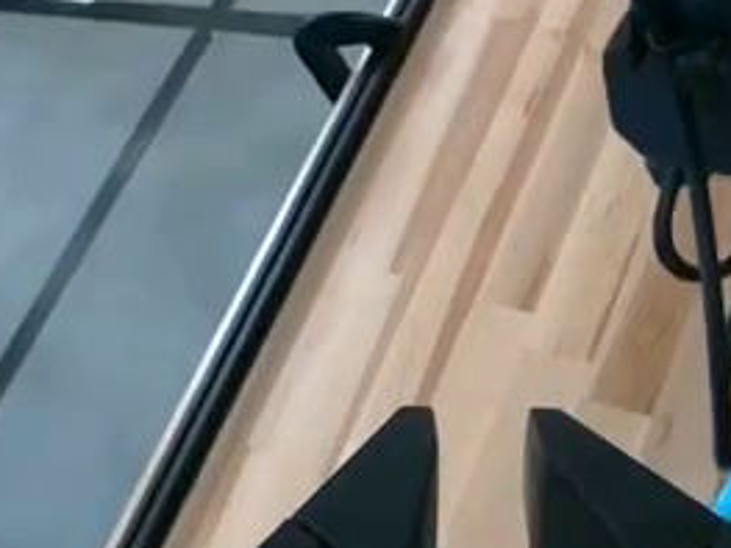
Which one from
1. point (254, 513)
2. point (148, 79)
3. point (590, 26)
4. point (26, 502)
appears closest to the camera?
point (254, 513)

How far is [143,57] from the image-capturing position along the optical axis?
246.0 centimetres

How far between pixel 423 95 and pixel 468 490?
0.313 meters

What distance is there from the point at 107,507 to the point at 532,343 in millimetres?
1434

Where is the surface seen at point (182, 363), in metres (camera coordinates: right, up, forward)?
(-0.376, -0.185, 1.883)

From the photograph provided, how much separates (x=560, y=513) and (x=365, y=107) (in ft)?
2.075

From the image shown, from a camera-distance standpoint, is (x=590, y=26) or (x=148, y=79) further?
(x=148, y=79)

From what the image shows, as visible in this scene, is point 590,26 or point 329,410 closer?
point 329,410

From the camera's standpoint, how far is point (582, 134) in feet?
2.010

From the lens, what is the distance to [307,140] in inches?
80.35

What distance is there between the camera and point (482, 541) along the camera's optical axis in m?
0.508

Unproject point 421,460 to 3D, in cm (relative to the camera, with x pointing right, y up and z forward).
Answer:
(0.6, -1.8, 8.8)

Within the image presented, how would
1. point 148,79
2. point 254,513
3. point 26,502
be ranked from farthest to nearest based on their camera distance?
point 148,79 → point 26,502 → point 254,513

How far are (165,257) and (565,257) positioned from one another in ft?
5.223

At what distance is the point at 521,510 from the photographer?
506 millimetres

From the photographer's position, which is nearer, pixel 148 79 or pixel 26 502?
pixel 26 502

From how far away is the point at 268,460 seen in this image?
597mm

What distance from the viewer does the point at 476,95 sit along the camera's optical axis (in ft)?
2.202

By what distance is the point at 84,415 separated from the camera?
6.328ft

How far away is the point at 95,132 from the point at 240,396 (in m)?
1.918

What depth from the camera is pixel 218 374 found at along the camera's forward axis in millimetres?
637

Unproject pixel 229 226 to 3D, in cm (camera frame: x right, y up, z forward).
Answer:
(-29.7, 10.3, 201.3)

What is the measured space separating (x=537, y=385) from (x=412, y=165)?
205 millimetres
